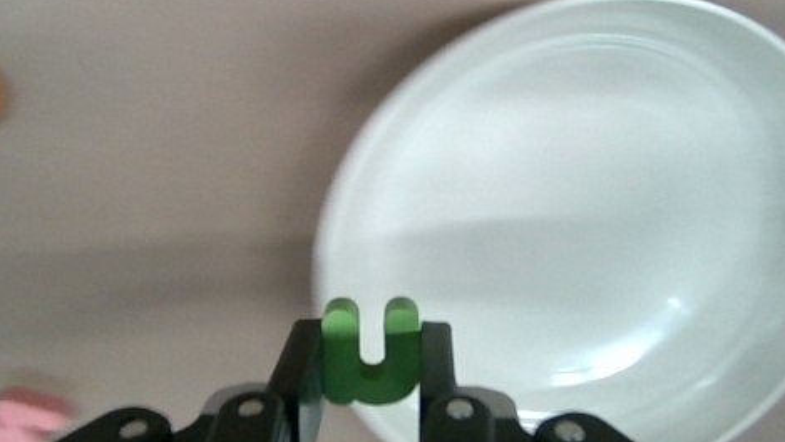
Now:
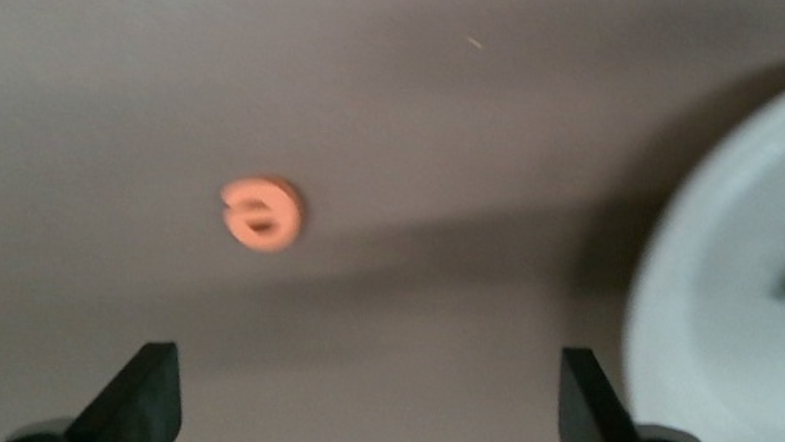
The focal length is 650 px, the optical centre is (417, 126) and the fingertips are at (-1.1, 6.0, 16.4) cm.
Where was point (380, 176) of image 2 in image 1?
[88, 69]
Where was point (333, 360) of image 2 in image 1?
[25, 266]
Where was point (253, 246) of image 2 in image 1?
out of view
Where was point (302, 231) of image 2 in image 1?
out of view
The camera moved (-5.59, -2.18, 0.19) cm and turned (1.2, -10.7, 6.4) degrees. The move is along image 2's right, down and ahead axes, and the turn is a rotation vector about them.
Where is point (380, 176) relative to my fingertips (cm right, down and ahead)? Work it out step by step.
In image 1: (88, 69)
Lens distortion: small
With the camera's turn undone = (88, 69) rotated by (-1.2, 10.7, -6.4) degrees = (226, 114)
Parallax in x = 226 - 380 = -154 px
Pixels from centre = 226 - 417 = -191 px
Depth = (focal length * move right - pixels from centre * move ahead) / parallax = (650 * (-5.59) - (-191) * 0.19) / (-154) = (-3633.5 - (-36.29)) / (-154) = -3597.21 / (-154) = 23.4 cm
Right of the camera = (x - centre x) * depth / focal length = (380 - 417) * 23.4 / 650 = -1.3 cm
Down from the camera = (y - centre y) * depth / focal length = (176 - 126) * 23.4 / 650 = 1.8 cm
From the fingertips = (right, down, depth) - fingertips = (-1.3, 1.8, 23.4) - (-1.1, 6.0, 16.4) = (-0.2, -4.2, 7.0) cm
Would the fingertips close on that exact spot? no
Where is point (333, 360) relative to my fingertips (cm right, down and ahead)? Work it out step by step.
In image 1: (25, 266)
Lens distortion: small
With the camera's turn undone = (25, 266) rotated by (-1.2, 10.7, -6.4) degrees = (190, 301)
Parallax in x = 190 - 333 = -143 px
Pixels from centre = 190 - 417 = -227 px
Depth = (focal length * move right - pixels from centre * move ahead) / parallax = (650 * (-5.59) - (-227) * 0.19) / (-143) = (-3633.5 - (-43.13)) / (-143) = -3590.37 / (-143) = 25.1 cm
Right of the camera = (x - centre x) * depth / focal length = (333 - 417) * 25.1 / 650 = -3.2 cm
Down from the camera = (y - centre y) * depth / focal length = (360 - 126) * 25.1 / 650 = 9.0 cm
From the fingertips = (right, down, depth) - fingertips = (-3.2, 9.0, 25.1) - (-1.1, 6.0, 16.4) = (-2.1, 3.0, 8.7) cm
Would the fingertips close on that exact spot? no
